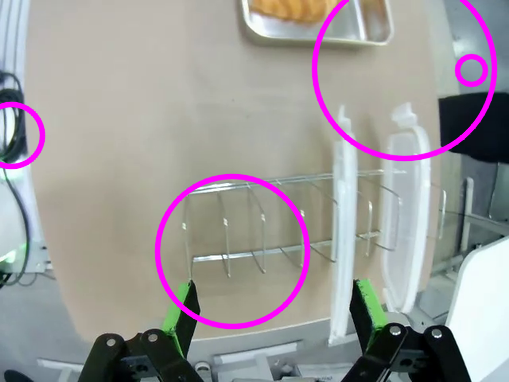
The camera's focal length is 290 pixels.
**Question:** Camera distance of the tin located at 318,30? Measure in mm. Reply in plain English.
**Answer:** Looks like 324 mm.

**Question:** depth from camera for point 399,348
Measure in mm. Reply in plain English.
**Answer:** It's 82 mm away.

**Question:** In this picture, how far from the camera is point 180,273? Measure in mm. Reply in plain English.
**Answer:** 356 mm, roughly.

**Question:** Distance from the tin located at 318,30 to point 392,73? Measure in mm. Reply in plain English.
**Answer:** Straight line: 123 mm.

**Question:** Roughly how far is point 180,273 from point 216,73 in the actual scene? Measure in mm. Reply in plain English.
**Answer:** It comes to 252 mm.

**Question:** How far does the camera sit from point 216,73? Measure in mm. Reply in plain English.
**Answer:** 317 mm from the camera.

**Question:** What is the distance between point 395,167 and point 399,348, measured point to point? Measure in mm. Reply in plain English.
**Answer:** 256 mm or so.

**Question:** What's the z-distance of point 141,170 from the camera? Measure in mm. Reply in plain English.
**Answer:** That's 325 mm.

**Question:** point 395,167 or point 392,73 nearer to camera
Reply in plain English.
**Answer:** Point 395,167 is closer to the camera.

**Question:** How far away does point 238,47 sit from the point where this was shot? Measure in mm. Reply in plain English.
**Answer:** Its depth is about 315 mm.

